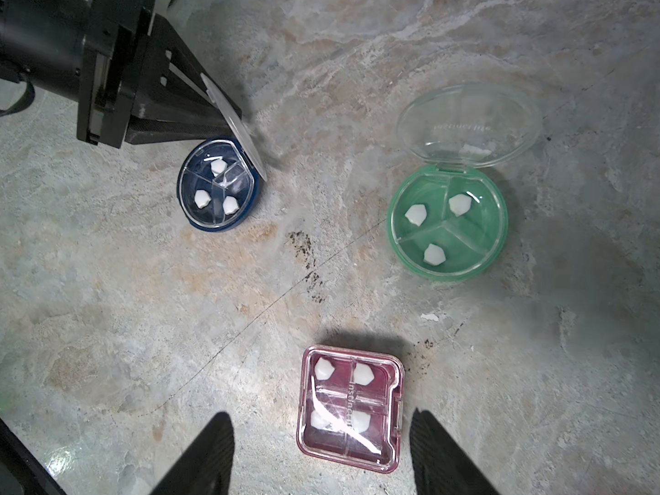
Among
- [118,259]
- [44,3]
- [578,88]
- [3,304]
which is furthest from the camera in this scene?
[3,304]

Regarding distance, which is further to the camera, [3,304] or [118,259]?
[3,304]

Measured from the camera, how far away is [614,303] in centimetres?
20.1

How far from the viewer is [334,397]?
20.7 cm

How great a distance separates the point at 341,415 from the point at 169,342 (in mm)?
156

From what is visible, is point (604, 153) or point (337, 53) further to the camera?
point (337, 53)

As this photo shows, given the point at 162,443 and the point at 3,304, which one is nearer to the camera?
the point at 162,443

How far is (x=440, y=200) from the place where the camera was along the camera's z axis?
0.220m

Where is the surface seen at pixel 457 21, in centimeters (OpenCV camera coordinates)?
(9.5, -15.9, 24.2)

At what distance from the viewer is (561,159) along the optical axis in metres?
0.217

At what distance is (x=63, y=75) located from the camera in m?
0.176

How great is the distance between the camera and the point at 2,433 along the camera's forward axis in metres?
0.280

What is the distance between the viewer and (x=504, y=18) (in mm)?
236

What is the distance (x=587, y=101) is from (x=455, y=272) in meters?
0.141

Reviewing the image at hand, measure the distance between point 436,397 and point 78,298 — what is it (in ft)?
1.060

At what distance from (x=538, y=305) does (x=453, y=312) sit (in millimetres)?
51

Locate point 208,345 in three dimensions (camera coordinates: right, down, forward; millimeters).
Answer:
(-100, 75, 246)

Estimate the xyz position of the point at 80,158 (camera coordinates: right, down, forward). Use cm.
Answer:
(-25.5, -8.5, 30.0)

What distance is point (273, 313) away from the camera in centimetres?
23.9

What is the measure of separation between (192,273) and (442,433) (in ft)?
0.755

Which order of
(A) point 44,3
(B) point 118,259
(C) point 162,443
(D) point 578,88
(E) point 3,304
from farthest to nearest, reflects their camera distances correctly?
(E) point 3,304 > (B) point 118,259 > (C) point 162,443 > (D) point 578,88 > (A) point 44,3

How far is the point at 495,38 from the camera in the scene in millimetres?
235

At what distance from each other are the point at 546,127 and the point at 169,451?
36.4 cm
